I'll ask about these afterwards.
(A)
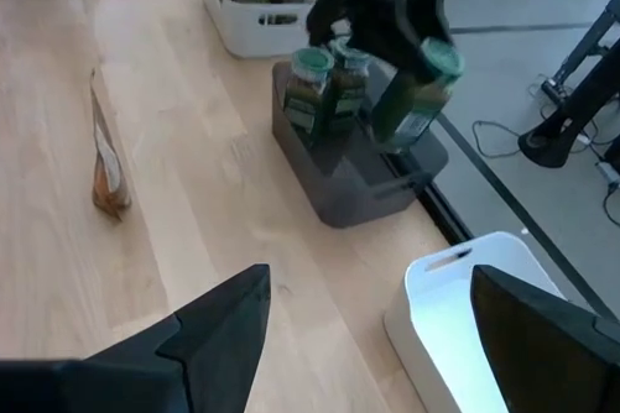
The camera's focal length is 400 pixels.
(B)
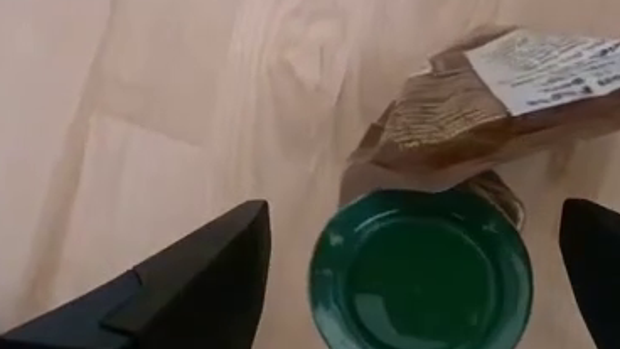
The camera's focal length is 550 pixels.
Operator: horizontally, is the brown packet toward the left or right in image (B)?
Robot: right
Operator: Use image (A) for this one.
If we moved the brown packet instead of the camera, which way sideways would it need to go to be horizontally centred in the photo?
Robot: right
